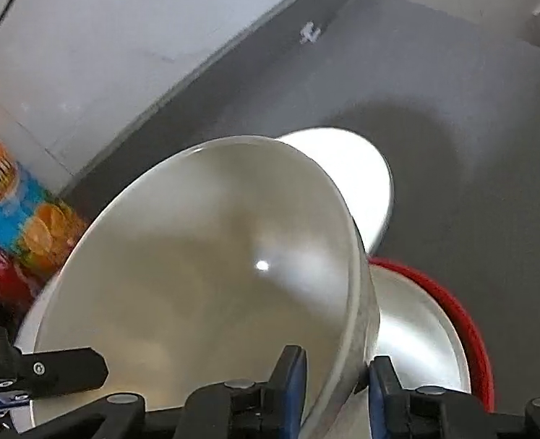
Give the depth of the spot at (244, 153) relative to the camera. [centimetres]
Estimated at 18.9 centimetres.
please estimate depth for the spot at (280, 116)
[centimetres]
It's about 51.9 centimetres away.
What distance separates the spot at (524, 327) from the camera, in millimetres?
It's roughly 278 millimetres from the lens.
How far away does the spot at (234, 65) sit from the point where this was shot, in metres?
Roughly 0.574 metres from the viewpoint.
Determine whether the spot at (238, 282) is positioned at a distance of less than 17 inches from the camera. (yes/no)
yes
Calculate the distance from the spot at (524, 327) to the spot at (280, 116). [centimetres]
Roughly 32.1 centimetres.
